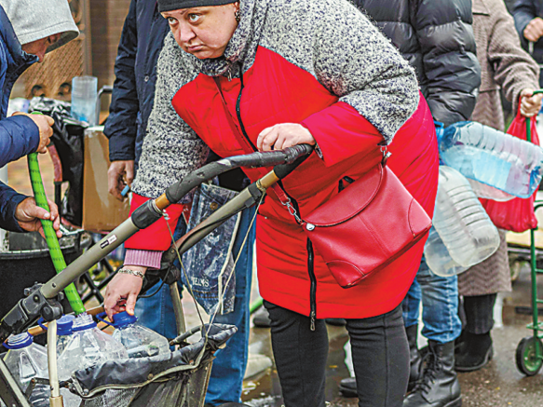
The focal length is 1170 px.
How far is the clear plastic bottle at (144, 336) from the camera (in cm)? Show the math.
Opposite edges: (113, 315), (168, 353)
Physical size ≈ 21.4 cm
Size in the image = √((168 - 113)² + (353 - 315)²) = 67 px
Depth = focal length · physical size / size in the image = 1170 · 21.4 / 67 = 373.7 cm
